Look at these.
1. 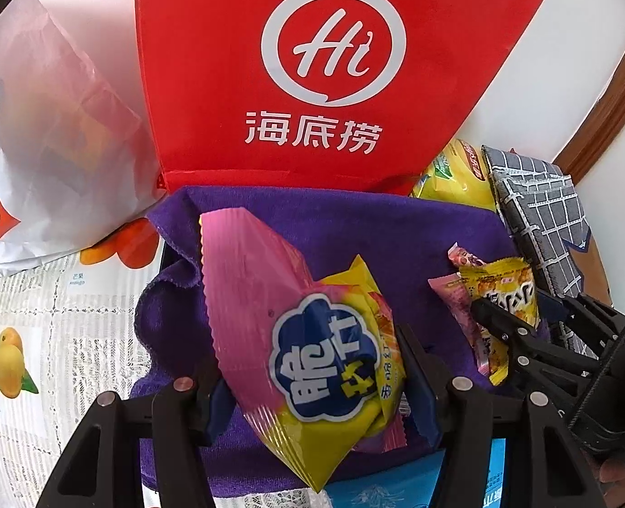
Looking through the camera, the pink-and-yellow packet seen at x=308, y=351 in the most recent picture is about three inches away.
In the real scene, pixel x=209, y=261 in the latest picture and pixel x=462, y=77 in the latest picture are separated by seven inches, point to point.
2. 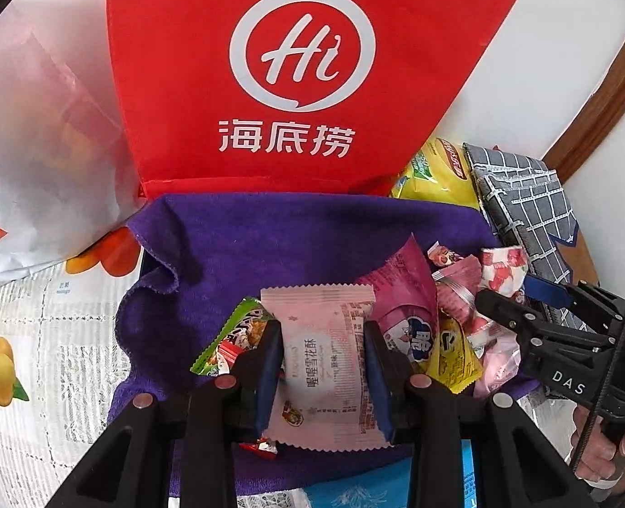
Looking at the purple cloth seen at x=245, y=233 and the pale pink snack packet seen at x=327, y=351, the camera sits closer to the pale pink snack packet.
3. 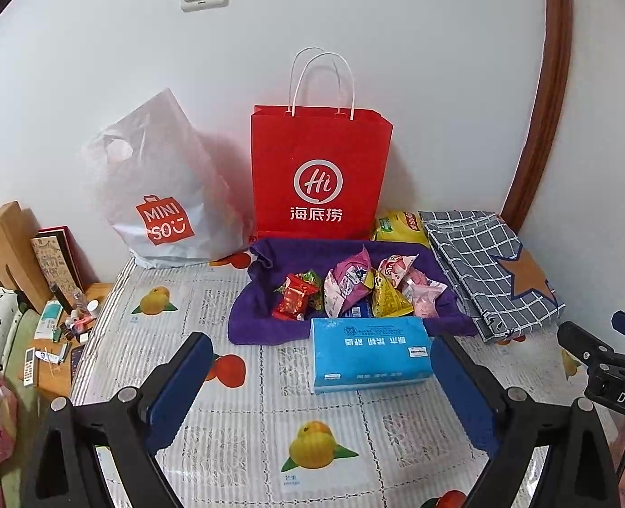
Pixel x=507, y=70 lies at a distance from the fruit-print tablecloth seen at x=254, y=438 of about thirty-five inches.
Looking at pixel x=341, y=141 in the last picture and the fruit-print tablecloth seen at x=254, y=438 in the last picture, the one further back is pixel x=341, y=141 in the last picture.
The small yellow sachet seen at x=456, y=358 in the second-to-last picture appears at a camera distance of six inches.
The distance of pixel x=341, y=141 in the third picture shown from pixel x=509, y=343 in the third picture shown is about eighteen inches.
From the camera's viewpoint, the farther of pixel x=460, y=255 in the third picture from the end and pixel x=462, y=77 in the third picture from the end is pixel x=460, y=255 in the third picture from the end.
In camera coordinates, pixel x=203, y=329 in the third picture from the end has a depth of seven inches.
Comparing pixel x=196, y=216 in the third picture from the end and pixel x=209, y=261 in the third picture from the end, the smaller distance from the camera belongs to pixel x=209, y=261 in the third picture from the end.
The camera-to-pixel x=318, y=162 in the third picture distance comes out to eighteen inches.
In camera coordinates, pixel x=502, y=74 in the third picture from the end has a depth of ten inches.
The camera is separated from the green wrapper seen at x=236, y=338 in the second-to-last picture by six inches.
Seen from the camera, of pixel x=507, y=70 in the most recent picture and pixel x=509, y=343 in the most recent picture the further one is pixel x=507, y=70 in the most recent picture.
